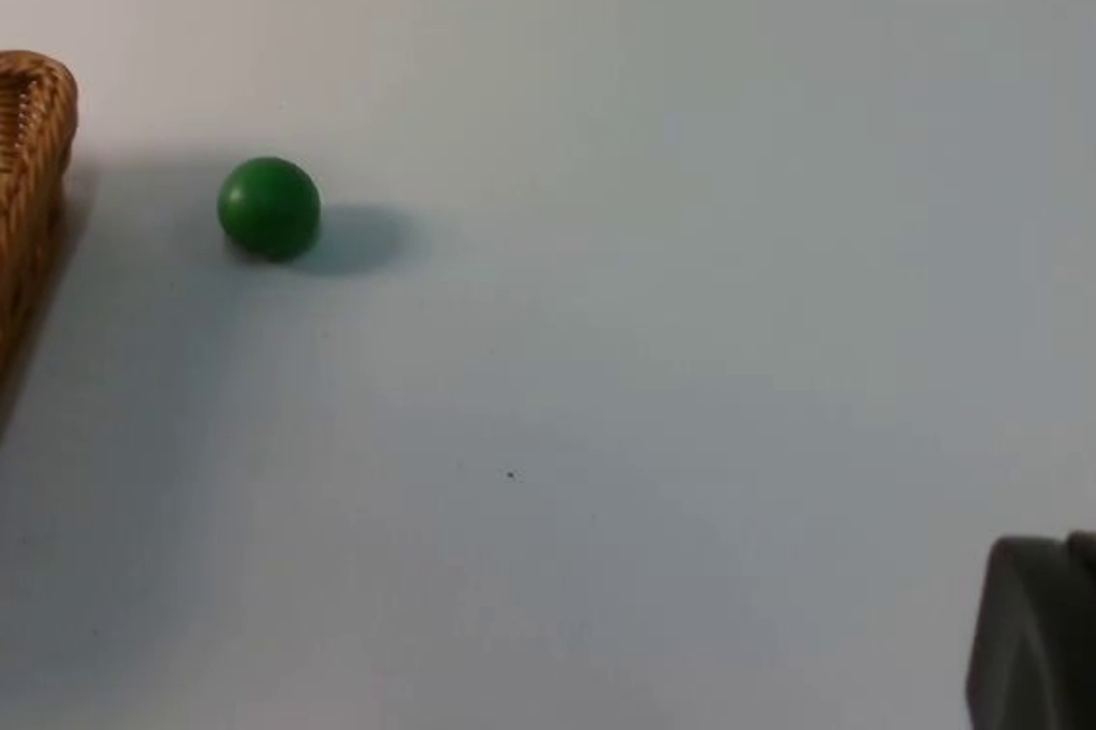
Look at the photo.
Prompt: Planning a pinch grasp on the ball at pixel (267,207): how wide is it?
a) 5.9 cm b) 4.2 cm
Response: b

